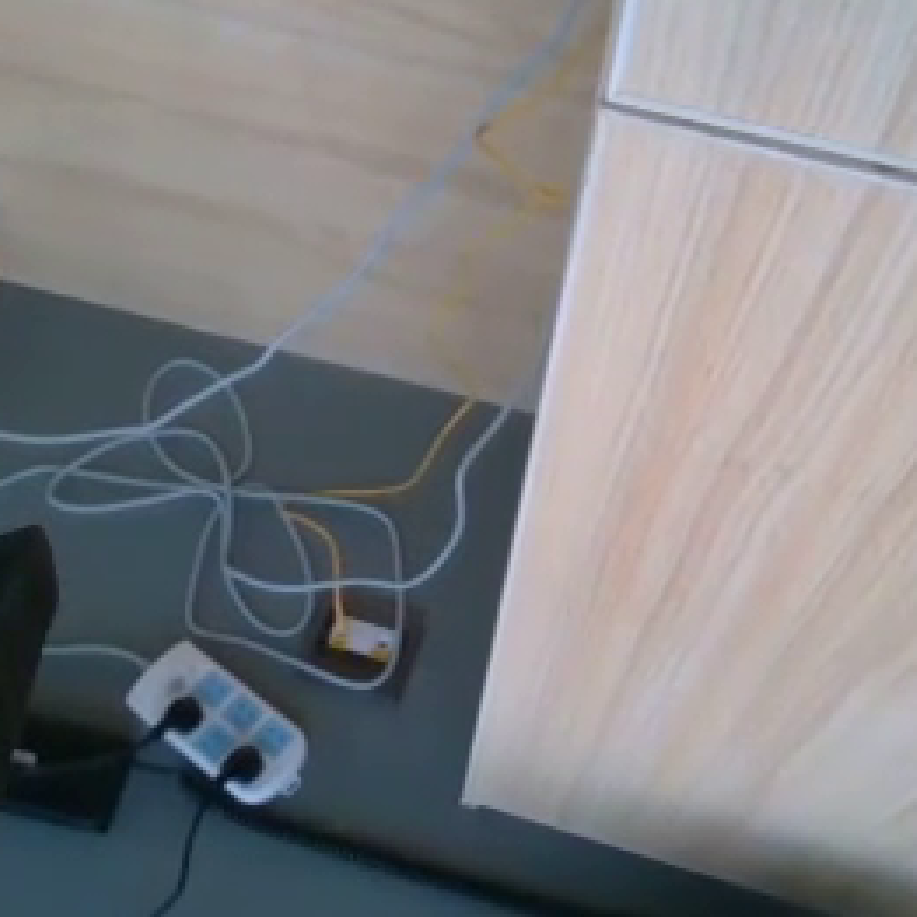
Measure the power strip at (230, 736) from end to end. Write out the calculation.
Physical size ~ 17.0 cm
Edge pixels: (148, 669), (294, 789)
Size in pixels = sqrt((294 - 148)**2 + (789 - 669)**2) = 189 px
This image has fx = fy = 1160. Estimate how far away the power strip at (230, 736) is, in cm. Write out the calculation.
Distance from the camera = focal length * physical size / size in pixels = 1160 * 17.0 / 189 = 104.3 cm
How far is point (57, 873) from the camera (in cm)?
97.5
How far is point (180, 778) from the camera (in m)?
1.018
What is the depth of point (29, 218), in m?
1.163
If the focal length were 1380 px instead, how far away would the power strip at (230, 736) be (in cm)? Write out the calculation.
Distance from the camera = focal length * physical size / size in pixels = 1380 * 17.0 / 189 = 124.1 cm
